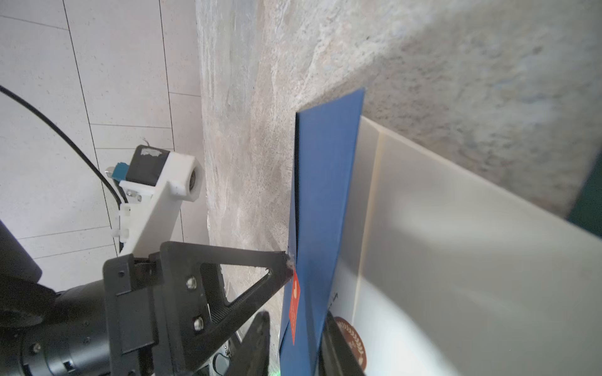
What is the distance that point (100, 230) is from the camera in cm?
41.5

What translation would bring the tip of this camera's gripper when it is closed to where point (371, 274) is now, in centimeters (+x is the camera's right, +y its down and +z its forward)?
(4.4, -1.1, 2.4)

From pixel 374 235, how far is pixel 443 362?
0.189 ft

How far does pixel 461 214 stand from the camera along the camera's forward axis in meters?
0.080

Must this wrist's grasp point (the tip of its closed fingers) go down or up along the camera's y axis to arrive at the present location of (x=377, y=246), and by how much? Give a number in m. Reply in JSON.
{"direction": "up", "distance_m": 0.027}

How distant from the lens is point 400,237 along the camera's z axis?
10.2 cm

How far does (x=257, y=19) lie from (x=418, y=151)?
18.2 cm

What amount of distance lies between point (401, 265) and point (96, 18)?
1.723 ft

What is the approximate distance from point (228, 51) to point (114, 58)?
0.844ft

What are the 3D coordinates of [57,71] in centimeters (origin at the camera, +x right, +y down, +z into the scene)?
(-36.7, -18.7, 33.0)

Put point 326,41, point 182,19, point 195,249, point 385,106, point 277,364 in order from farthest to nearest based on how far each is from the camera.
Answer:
point 182,19, point 277,364, point 195,249, point 326,41, point 385,106

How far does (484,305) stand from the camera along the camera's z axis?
7.8 cm

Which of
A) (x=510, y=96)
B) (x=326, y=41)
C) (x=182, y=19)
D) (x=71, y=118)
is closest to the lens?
(x=510, y=96)

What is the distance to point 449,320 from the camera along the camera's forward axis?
0.291 ft

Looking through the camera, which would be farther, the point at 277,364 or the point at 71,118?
the point at 71,118

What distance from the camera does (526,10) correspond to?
6.2 cm

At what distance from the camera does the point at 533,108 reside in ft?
0.206

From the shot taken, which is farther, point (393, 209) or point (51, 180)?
point (51, 180)

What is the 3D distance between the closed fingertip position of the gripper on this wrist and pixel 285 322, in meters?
0.101

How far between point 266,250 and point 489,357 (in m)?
0.183

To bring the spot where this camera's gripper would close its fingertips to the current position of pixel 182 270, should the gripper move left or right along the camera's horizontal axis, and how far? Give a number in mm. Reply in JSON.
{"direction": "left", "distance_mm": 72}

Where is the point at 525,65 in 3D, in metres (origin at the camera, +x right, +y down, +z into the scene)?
(0.070, -0.037, 0.063)

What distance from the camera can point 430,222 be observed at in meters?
0.090

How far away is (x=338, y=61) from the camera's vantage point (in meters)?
0.119

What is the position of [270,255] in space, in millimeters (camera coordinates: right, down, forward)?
(-17, 41, 164)

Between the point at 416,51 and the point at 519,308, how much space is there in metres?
0.095
